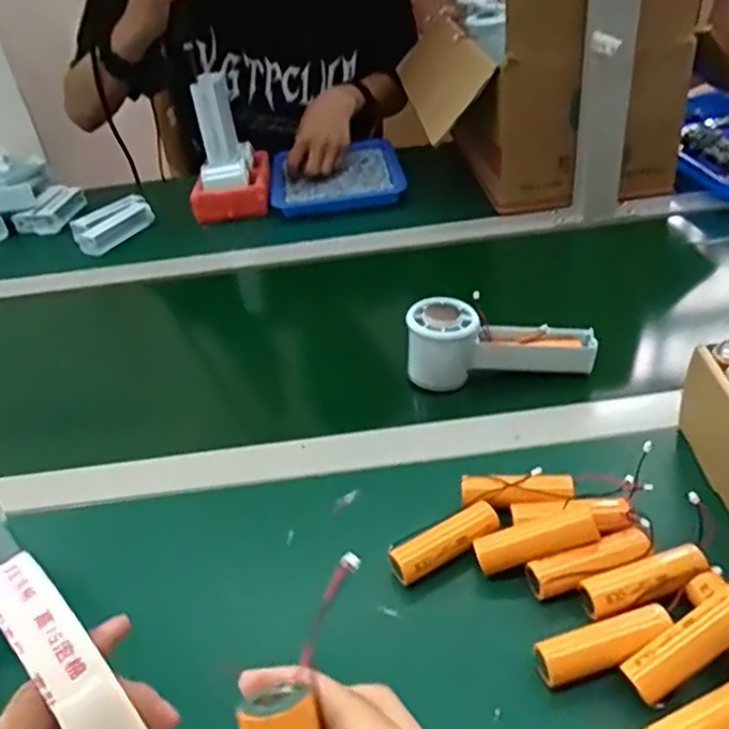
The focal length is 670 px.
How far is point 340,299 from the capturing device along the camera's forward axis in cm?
108.6

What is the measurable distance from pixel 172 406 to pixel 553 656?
34.91 inches

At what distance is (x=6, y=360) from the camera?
2.915 ft

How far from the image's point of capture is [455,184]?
0.834m

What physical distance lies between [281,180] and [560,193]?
378 mm

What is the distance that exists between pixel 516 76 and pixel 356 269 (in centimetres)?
41.4

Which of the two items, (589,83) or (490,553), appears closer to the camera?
(490,553)

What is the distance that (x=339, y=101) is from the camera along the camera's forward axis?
3.014ft

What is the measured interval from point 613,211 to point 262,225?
0.429 metres

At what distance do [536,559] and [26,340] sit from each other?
734mm

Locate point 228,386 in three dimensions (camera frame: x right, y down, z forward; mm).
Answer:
(-230, 37, 1143)

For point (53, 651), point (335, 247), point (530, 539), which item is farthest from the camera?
point (335, 247)

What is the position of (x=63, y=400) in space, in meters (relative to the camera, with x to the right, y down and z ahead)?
(-0.449, 0.054, 1.005)

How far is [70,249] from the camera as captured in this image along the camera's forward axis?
869mm

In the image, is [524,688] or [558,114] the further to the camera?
[558,114]

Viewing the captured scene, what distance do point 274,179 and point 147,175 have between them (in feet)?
0.917

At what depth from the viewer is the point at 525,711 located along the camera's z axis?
1.126 ft

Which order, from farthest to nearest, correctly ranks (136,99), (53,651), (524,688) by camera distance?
1. (136,99)
2. (524,688)
3. (53,651)

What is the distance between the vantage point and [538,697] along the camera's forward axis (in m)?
0.348

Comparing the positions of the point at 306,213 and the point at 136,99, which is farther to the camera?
the point at 136,99

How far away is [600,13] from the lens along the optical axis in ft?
2.165

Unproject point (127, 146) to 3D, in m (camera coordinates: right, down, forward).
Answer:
(-0.367, -0.337, 1.040)

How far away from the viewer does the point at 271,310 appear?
1063 millimetres
